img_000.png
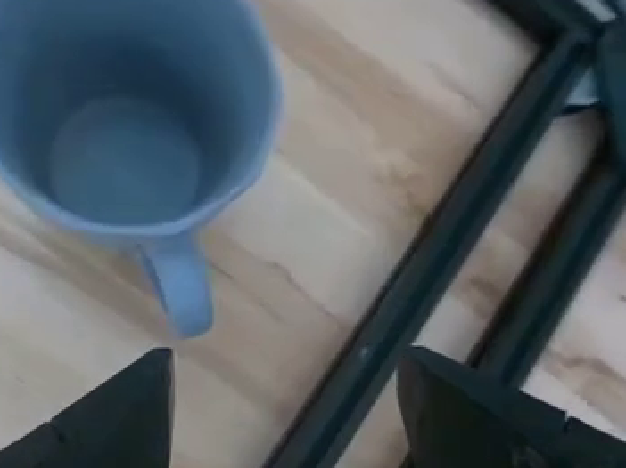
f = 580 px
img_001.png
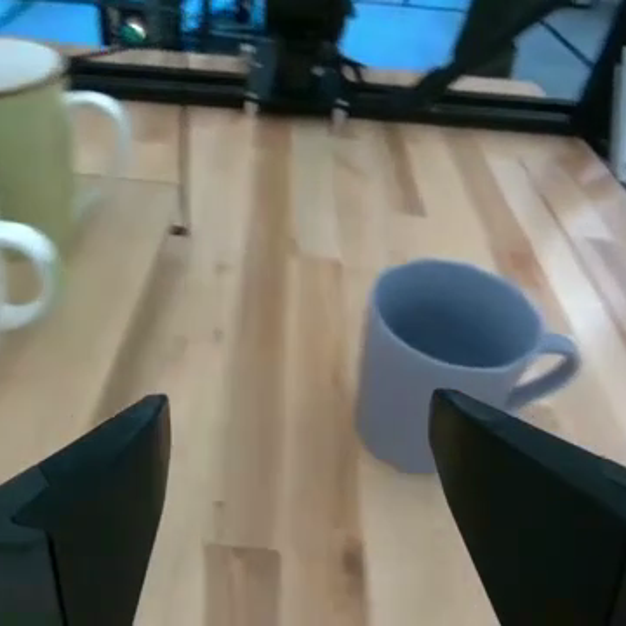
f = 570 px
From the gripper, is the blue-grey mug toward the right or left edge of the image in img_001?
right
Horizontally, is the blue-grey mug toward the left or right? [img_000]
left
